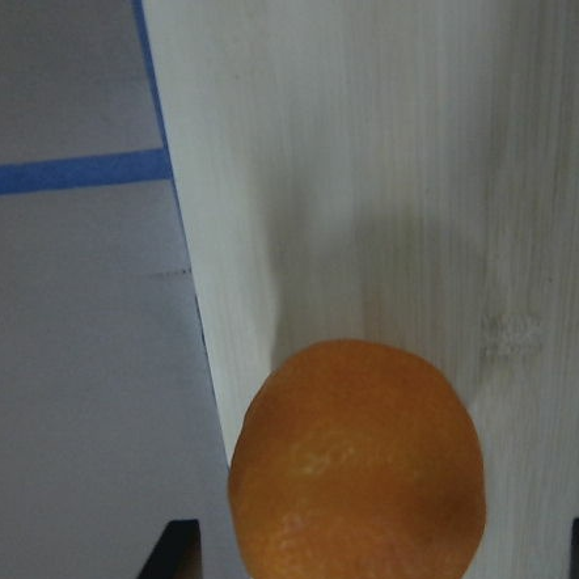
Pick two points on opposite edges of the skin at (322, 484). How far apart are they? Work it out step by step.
Real span ≈ 6.7 cm
Edge pixels: (229, 484), (484, 484)
Apparent span = 484 − 229 = 255 px
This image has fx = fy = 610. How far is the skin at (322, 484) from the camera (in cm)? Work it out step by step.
Distance from the camera = focal length × real span / apparent span = 610 × 6.7 / 255 = 16.0 cm
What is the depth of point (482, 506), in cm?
16.4
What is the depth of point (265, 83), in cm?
17.1
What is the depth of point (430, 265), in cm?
18.7
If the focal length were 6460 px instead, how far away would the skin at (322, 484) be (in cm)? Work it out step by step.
Distance from the camera = focal length × real span / apparent span = 6460 × 6.7 / 255 = 169.7 cm
